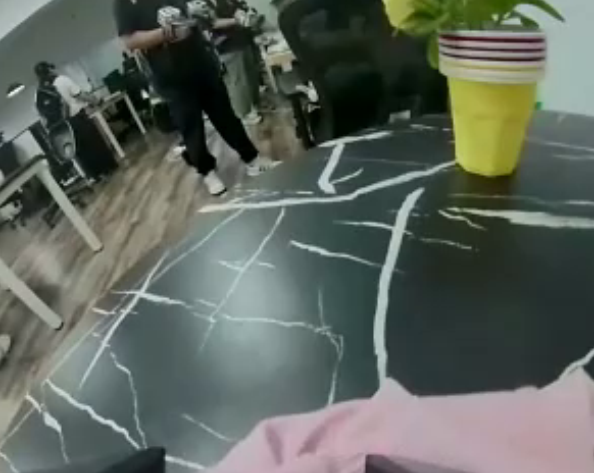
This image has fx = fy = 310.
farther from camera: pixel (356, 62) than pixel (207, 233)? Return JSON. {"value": true}
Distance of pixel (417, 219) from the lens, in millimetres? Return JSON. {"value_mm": 205}
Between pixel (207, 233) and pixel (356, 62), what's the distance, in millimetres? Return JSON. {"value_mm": 714}
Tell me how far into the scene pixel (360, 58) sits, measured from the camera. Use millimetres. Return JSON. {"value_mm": 752}
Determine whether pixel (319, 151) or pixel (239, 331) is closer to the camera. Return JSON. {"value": "pixel (239, 331)"}
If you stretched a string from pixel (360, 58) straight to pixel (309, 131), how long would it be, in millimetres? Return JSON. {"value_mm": 476}
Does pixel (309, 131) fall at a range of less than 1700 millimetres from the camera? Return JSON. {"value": true}
